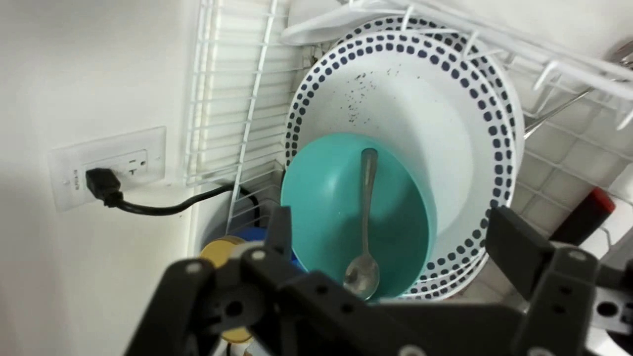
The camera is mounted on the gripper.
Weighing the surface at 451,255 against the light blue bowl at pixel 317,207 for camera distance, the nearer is the surface at 451,255.
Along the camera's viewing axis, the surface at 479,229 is 33.8 centimetres out.
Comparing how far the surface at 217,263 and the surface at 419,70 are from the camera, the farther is the surface at 217,263.
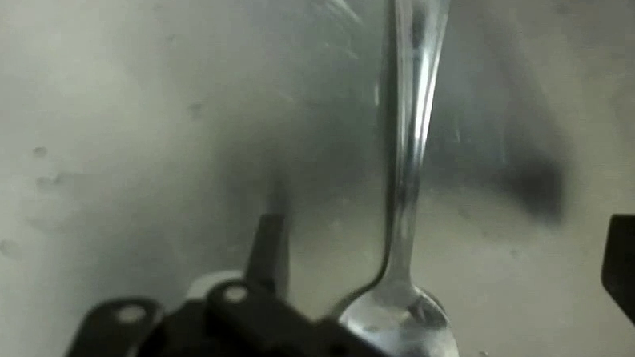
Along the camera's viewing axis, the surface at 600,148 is 17.6 centimetres out.
